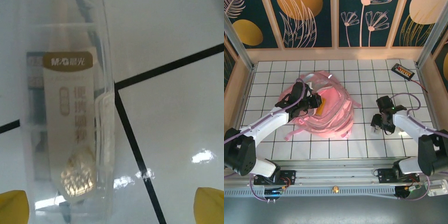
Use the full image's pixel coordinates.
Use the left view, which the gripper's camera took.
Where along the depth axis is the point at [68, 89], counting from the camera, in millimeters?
100 millimeters
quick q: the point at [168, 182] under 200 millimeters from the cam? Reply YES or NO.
YES
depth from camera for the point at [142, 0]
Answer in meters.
0.109 meters
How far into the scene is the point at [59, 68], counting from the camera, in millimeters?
100 millimeters
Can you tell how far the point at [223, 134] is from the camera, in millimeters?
121 millimeters
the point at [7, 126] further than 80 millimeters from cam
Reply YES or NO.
YES
